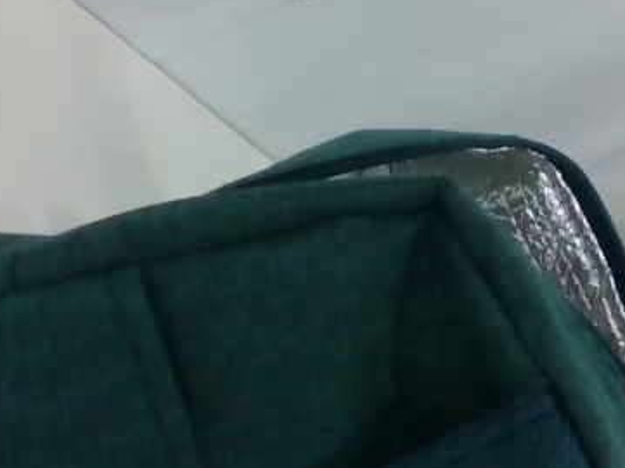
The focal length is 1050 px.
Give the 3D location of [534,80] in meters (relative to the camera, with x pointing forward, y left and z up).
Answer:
(0.885, -0.183, 0.127)

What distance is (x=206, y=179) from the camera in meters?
0.690

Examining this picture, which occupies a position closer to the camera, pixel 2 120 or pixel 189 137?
pixel 2 120

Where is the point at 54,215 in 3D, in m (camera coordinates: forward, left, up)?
(0.456, 0.112, 0.008)

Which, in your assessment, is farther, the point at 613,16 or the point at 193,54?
the point at 613,16

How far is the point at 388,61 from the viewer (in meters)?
0.762

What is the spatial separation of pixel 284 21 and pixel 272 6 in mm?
25

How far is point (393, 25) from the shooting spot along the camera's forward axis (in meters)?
0.709

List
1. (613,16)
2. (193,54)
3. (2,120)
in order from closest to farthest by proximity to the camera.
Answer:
1. (2,120)
2. (193,54)
3. (613,16)

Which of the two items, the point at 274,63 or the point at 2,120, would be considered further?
the point at 274,63

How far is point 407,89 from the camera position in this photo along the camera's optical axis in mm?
822

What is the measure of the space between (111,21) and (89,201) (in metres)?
0.148

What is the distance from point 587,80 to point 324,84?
27.5 cm

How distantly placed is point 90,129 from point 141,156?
5.8 cm

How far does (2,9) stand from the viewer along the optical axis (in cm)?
48.5

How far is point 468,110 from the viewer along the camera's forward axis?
0.907 metres

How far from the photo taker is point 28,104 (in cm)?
47.4

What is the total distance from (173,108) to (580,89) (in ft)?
1.386

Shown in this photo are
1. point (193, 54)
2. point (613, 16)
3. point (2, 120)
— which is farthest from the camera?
point (613, 16)

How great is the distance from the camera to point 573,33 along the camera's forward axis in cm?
81.4

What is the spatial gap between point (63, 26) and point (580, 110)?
58.7 centimetres

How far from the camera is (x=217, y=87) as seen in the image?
0.720m

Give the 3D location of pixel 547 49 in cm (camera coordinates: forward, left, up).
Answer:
(83.0, -18.2, 14.3)
